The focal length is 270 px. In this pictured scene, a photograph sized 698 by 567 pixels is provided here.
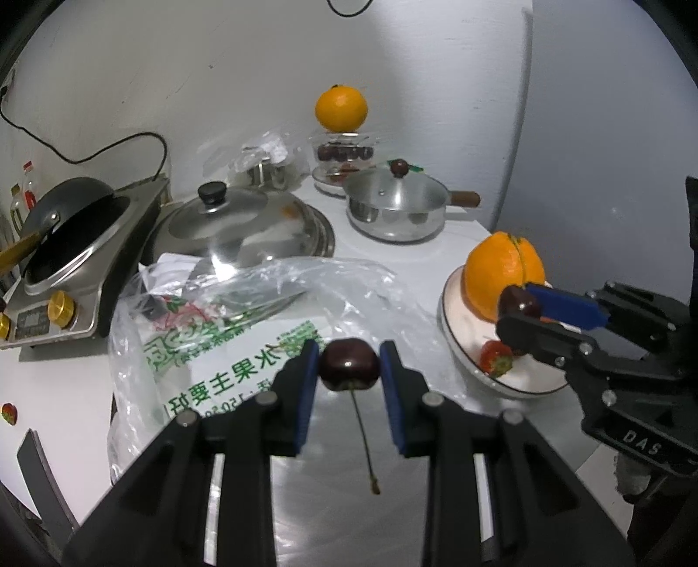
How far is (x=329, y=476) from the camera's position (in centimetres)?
16.5

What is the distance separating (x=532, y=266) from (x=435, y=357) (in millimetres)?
134

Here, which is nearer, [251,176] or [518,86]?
[251,176]

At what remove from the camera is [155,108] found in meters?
0.375

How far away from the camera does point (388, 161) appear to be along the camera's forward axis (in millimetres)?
614

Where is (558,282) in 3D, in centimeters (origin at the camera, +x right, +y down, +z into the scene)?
(43.0, -0.1, 42.3)

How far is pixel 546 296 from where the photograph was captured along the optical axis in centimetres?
12.1

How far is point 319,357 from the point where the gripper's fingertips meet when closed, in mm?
19

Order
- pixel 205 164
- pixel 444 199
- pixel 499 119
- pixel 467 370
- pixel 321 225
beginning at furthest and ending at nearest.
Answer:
pixel 499 119, pixel 205 164, pixel 321 225, pixel 444 199, pixel 467 370

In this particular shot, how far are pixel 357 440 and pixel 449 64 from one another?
76.2cm

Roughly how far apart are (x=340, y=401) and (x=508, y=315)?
158 mm

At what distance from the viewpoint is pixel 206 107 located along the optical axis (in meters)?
0.422

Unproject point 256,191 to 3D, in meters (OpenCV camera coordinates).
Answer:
(-0.140, -0.140, 0.378)

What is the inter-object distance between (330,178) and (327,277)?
1.022 feet

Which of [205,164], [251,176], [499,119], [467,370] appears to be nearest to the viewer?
[467,370]

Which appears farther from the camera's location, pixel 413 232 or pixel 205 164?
pixel 205 164

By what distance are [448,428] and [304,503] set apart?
0.526 ft

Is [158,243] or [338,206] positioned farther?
[338,206]

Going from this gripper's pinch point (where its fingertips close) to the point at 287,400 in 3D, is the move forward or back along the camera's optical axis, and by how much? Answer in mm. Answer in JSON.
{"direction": "back", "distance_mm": 52}

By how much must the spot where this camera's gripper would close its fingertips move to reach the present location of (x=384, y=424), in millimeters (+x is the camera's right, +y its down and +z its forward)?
(31, 82, 67)

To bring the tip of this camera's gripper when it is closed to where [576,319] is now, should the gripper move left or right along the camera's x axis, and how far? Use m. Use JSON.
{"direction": "right", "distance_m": 0.130}

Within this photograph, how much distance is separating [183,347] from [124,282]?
7.48 inches

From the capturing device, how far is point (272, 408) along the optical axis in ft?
0.237

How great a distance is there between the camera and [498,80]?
19.57 inches

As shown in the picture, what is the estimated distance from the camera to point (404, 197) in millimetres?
362

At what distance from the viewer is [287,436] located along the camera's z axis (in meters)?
0.065

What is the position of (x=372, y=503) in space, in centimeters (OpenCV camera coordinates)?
(1.8, 16.3, 14.7)
